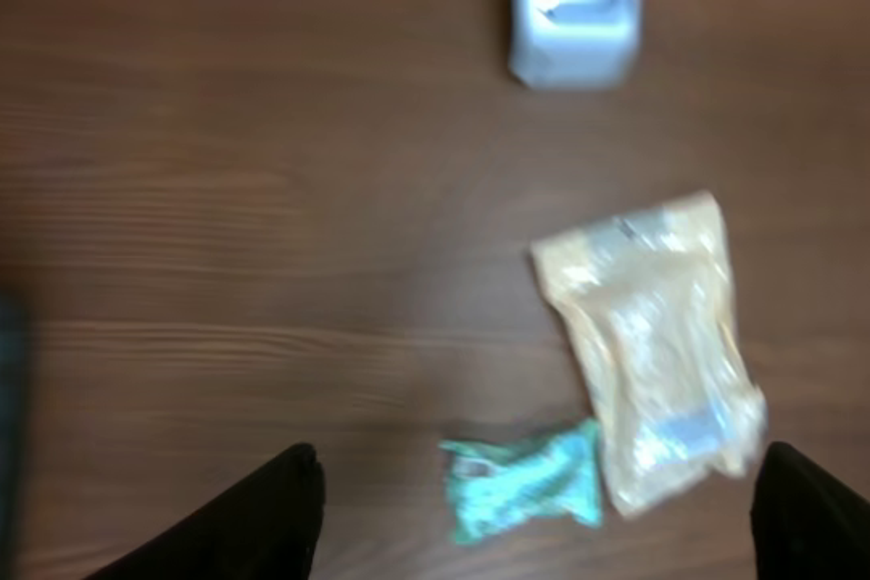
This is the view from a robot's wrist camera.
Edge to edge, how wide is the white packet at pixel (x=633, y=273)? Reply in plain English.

The white packet at pixel (x=633, y=273) is roughly 5.2 inches across.

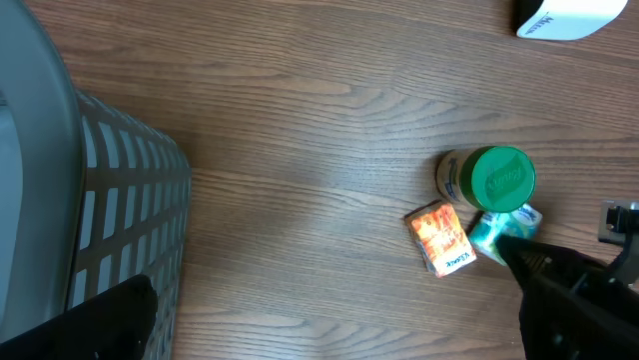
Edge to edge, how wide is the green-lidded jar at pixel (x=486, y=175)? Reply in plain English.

The green-lidded jar at pixel (x=486, y=175) is roughly 2.4 inches across.

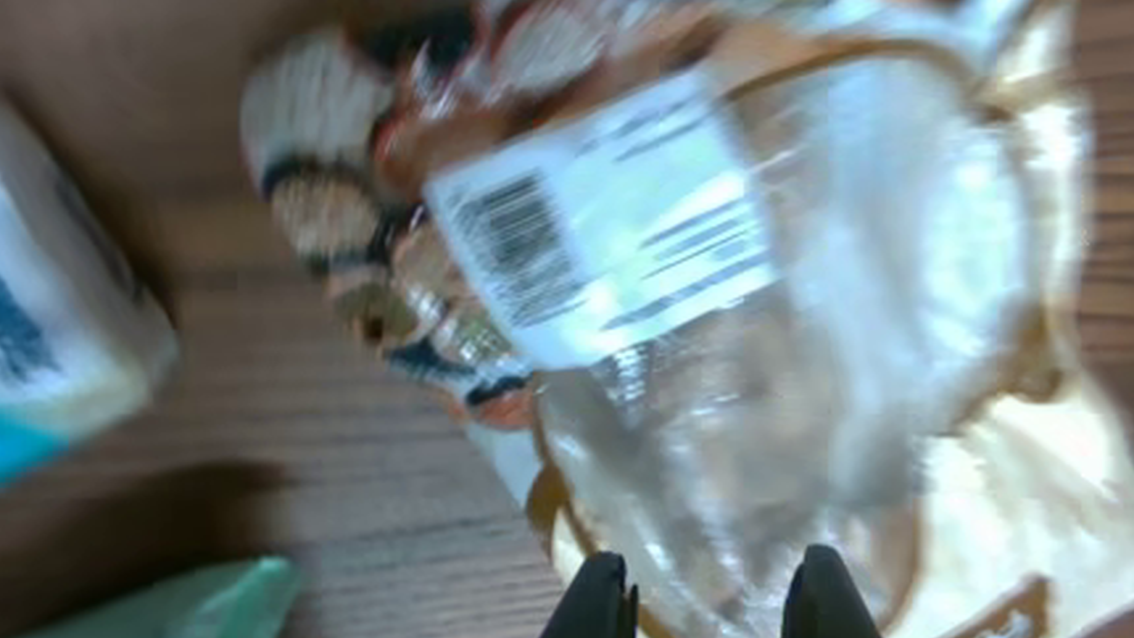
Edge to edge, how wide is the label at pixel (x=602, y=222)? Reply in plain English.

The label at pixel (x=602, y=222) is roughly 2.0 inches across.

